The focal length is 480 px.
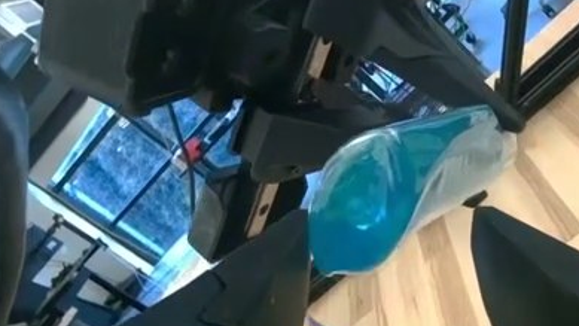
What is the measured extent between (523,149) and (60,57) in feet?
1.771

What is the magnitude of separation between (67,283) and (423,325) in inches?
170.40

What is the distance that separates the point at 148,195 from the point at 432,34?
5321mm

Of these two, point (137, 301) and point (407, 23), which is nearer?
point (407, 23)

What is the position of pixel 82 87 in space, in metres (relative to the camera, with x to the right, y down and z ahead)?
(-0.058, -0.022, 0.143)

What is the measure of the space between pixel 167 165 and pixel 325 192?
5.216 metres

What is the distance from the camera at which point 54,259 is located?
442.3cm

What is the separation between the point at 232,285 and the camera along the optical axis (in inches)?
2.81

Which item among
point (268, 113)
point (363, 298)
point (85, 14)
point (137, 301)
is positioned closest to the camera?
point (85, 14)

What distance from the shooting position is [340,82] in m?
0.196

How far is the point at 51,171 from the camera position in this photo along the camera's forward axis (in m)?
5.218

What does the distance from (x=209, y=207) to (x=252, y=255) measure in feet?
0.401

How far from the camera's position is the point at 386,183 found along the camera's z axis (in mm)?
99

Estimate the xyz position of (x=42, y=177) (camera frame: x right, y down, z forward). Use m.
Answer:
(-2.469, 0.140, 5.231)

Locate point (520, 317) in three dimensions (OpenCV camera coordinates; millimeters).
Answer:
(40, 27, 80)

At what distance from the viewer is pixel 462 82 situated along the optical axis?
14.5cm

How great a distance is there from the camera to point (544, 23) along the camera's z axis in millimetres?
2470

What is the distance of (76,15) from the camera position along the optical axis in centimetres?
13.8

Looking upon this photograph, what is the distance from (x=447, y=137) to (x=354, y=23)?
0.061 meters

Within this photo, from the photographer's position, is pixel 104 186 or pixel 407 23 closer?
pixel 407 23

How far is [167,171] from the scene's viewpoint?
518.3 centimetres

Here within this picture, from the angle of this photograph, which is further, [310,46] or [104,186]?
[104,186]

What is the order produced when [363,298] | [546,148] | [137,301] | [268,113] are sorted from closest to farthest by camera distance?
[268,113] → [546,148] → [363,298] → [137,301]
